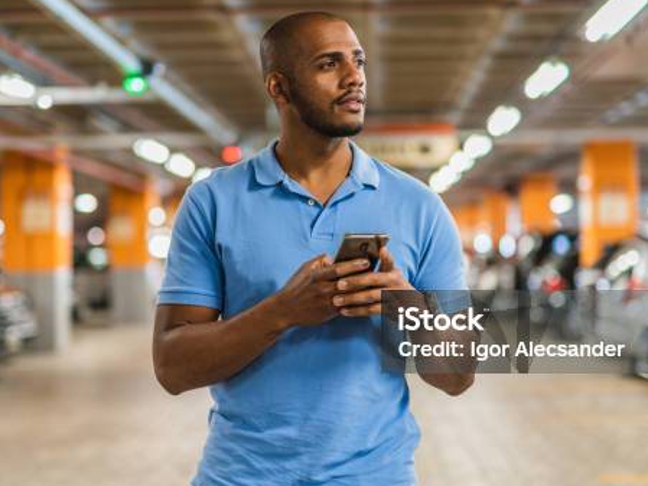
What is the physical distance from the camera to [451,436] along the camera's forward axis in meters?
8.03

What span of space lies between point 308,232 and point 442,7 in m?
7.54

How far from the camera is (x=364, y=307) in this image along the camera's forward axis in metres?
1.56

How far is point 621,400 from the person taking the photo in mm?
10045

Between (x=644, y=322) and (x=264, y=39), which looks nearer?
(x=264, y=39)

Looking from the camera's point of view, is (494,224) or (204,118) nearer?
(204,118)

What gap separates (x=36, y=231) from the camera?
16.7 meters

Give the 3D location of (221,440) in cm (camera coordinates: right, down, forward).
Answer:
(-18, 35, 178)

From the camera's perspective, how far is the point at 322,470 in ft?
5.54

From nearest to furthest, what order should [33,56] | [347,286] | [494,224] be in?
[347,286] → [33,56] → [494,224]

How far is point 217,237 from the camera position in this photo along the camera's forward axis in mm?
1755

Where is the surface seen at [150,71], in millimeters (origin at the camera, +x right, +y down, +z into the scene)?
(-1692, -1678, 9699)

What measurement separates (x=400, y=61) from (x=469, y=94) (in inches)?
117

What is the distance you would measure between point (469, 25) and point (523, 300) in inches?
326

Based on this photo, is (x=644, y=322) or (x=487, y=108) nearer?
(x=644, y=322)

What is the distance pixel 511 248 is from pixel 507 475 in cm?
1707

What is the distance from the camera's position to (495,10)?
929cm

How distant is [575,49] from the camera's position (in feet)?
36.8

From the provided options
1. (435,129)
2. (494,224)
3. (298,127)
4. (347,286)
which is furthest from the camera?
(494,224)

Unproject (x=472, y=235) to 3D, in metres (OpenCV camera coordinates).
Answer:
(7.48, -0.37, 50.43)

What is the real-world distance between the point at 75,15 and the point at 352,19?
8.81 feet

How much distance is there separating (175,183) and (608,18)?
71.1ft

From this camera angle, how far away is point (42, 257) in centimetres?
1654
